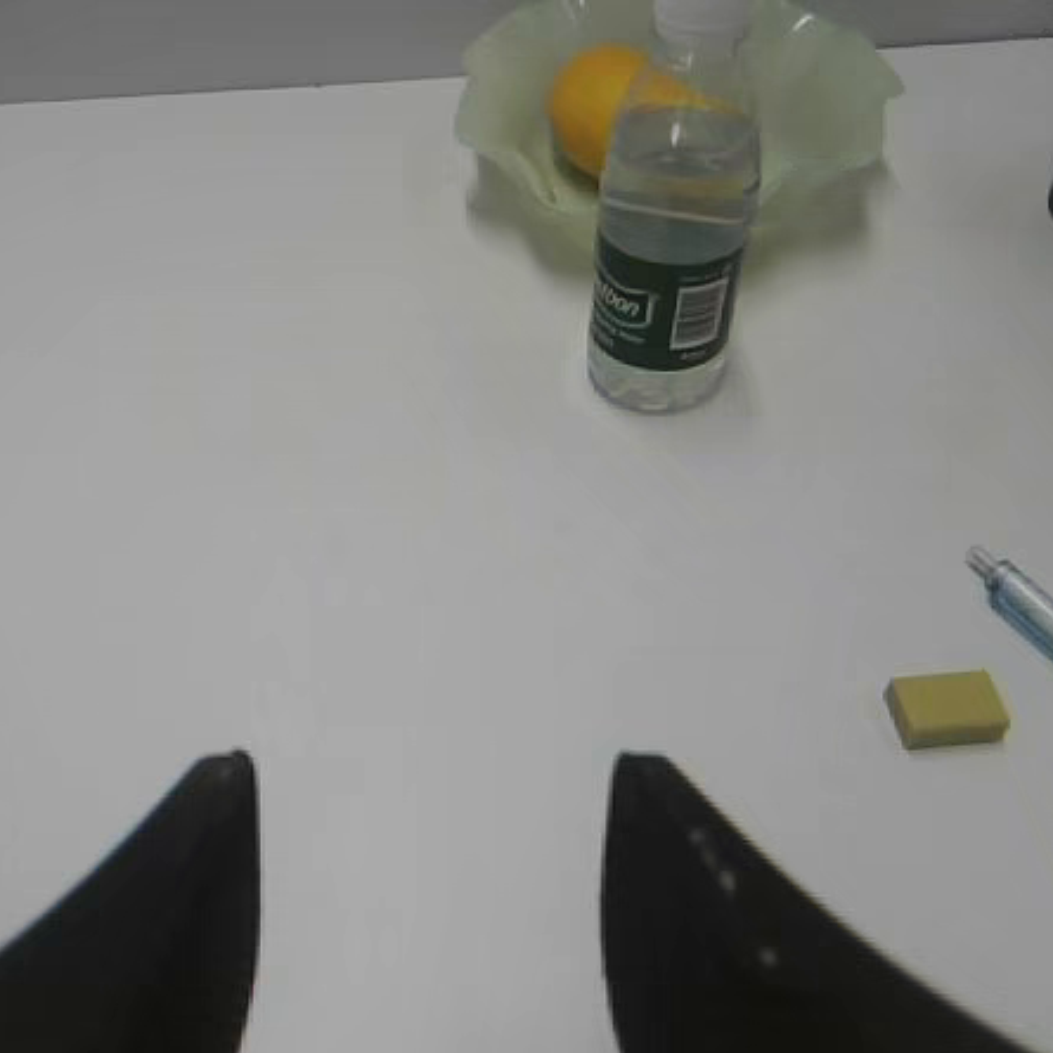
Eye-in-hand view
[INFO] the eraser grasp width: 2.5 cm.
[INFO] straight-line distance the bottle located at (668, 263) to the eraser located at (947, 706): 18.4 cm.
